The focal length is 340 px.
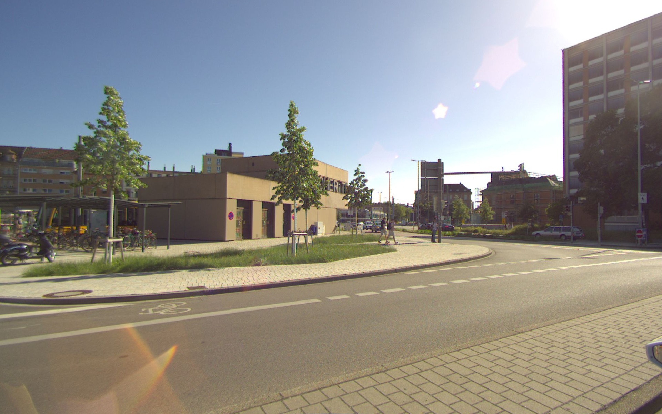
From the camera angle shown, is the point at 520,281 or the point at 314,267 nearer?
the point at 520,281

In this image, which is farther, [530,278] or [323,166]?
[323,166]

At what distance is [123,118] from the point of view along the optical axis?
11.8m

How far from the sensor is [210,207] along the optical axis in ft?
77.5

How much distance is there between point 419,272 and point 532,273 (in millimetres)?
2948

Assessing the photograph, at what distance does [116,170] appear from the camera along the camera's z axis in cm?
1128

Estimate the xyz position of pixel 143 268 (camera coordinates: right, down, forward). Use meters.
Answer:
(-5.89, 1.75, 10.53)

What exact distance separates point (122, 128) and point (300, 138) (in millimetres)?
6259

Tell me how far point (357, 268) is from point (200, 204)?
17.6 m

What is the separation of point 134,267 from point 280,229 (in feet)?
62.1

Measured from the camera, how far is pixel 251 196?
1017 inches

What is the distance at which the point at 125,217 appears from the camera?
30.1m

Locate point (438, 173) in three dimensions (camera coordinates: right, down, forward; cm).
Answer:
(805, -270, 2615)

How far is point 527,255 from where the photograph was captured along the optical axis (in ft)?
45.6

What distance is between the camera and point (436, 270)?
379 inches

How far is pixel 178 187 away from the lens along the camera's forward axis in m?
25.0

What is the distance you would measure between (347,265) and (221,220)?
1514cm

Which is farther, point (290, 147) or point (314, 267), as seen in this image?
point (290, 147)

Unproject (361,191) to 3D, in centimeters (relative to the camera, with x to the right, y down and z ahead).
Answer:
(228, -143, 2783)

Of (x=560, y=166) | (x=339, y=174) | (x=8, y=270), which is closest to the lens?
(x=8, y=270)

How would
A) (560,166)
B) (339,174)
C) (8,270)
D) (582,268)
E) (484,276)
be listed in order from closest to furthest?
(484,276)
(582,268)
(8,270)
(339,174)
(560,166)

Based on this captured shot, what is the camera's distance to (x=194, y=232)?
24176 mm

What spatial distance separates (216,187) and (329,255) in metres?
13.7
